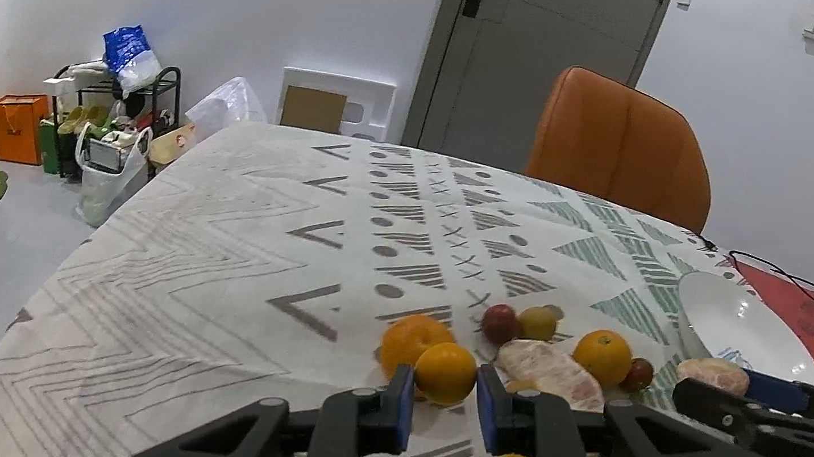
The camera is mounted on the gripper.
Prompt: Suppose a hand passes sideways just in front of the lens, blocking the small dark-red fruit seen at <641, 373> later than the red fruit seen at <499, 322>. From which side, right or left, did it enter?
Response: Left.

Prompt: After turning the image a quarter turn counterclockwise, would the small dark-red fruit seen at <641, 373> sit below or above the red fruit seen at <499, 322>?
Response: Above.

